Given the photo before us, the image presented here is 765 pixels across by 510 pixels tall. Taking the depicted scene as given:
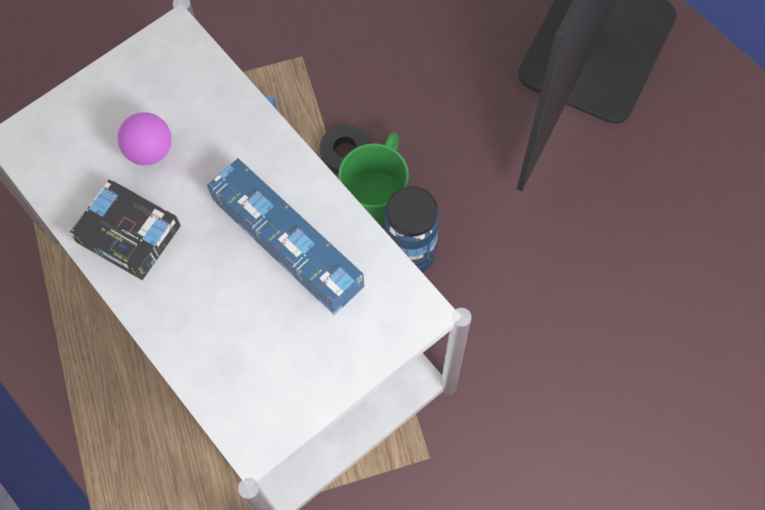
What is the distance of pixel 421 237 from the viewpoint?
130.7 centimetres

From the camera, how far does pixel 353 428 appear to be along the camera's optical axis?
52.55 inches

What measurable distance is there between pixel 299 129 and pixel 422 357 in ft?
1.231

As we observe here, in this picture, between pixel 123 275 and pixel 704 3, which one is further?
pixel 704 3

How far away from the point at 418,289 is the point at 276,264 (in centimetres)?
15.1

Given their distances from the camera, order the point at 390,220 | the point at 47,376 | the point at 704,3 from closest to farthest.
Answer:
the point at 390,220
the point at 47,376
the point at 704,3

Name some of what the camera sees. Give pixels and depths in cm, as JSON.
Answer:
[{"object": "mug", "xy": [374, 175], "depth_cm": 147.5}, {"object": "box", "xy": [286, 236], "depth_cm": 109.4}]

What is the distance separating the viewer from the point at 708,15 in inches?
91.23

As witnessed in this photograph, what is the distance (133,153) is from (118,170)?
49 millimetres

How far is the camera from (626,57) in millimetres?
1532

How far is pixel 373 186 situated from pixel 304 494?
0.425 metres

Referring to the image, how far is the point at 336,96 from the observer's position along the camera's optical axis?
1525 mm

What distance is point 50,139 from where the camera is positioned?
46.54 inches

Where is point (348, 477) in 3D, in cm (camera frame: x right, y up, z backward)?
(-4.2, -27.5, -133.0)

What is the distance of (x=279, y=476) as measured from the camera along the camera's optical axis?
4.311ft

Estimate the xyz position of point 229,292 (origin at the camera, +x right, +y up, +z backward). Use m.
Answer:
(-0.159, -0.038, -1.116)

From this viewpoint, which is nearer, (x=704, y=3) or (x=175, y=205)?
(x=175, y=205)

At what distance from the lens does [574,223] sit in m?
1.451
